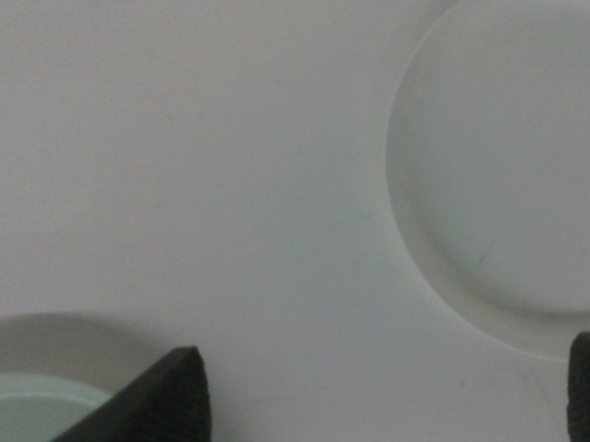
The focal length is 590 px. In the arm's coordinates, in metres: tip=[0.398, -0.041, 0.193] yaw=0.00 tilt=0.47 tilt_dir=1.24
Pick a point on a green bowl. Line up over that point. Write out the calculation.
Green bowl: pixel (20, 413)
Where the gripper would land: (330, 327)
Error right in the image ≈ -0.134 m
Error up in the image ≈ -0.030 m
Image right, in the arm's axes = (cos(yaw), sin(yaw)) = (cos(0.00), sin(0.00)) = (1.000, 0.000)
Image up, in the arm's axes = (-sin(yaw), cos(yaw)) = (0.000, 1.000)
Move = error right * image right + error up * image up = -0.134 * (1.000, 0.000) + (-0.030) * (0.000, 1.000) = (-0.134, -0.030) m
Target = tip + move = (0.398, -0.041) + (-0.134, -0.030) = (0.264, -0.071) m
Distance to move = sqrt((-0.134)^2 + (-0.030)^2) = 0.137 m
Lined up before moving (within 0.02 m)? 0.137 >= 0.02, so no
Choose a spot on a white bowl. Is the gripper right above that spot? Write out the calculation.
White bowl: pixel (572, 165)
Where the gripper would land: (330, 327)
Error right in the image ≈ 0.120 m
Error up in the image ≈ 0.074 m
Image right, in the arm's axes = (cos(yaw), sin(yaw)) = (cos(0.00), sin(0.00)) = (1.000, 0.000)
Image up, in the arm's axes = (-sin(yaw), cos(yaw)) = (0.000, 1.000)
Move = error right * image right + error up * image up = 0.120 * (1.000, 0.000) + 0.074 * (0.000, 1.000) = (0.120, 0.074) m
Target = tip + move = (0.398, -0.041) + (0.120, 0.074) = (0.518, 0.033) m
Distance to move = sqrt(0.120^2 + 0.074^2) = 0.141 m
Lined up (within 0.02 m)? 0.141 >= 0.02, so no
